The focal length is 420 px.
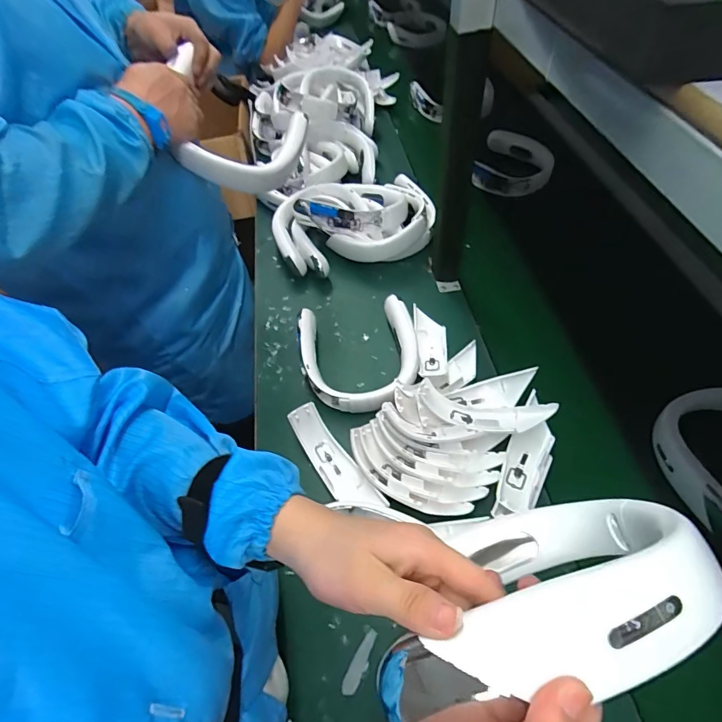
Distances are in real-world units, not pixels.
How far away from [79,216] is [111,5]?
462 mm

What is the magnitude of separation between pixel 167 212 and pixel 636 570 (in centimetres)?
62.4

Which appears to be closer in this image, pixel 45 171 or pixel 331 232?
pixel 45 171

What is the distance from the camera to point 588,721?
0.20 m

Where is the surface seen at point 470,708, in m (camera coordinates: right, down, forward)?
(0.053, 0.170, 0.207)

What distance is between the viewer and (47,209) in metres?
0.38

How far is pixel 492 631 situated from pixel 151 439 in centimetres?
25.2

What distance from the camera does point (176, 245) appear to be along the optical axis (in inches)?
24.02

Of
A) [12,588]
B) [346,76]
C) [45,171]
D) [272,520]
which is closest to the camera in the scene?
[12,588]

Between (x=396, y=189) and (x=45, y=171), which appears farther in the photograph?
(x=396, y=189)

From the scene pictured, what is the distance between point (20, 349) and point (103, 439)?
0.08 metres

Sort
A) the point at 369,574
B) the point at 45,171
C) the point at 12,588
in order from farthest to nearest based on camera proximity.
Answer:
1. the point at 45,171
2. the point at 369,574
3. the point at 12,588

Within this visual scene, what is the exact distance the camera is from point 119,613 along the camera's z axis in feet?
0.69

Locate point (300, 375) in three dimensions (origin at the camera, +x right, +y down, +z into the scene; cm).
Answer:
(-10.1, 2.4, 70.5)

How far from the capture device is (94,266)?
1.806ft

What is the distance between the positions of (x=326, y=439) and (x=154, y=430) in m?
0.32

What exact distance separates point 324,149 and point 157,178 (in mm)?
576

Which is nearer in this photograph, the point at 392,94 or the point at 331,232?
the point at 331,232

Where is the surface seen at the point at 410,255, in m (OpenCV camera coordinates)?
(0.099, -0.211, 0.848)

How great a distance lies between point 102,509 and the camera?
250 mm

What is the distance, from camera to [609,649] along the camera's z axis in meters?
0.19

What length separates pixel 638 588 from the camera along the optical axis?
20.2 centimetres

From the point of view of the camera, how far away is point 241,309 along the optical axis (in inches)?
31.12
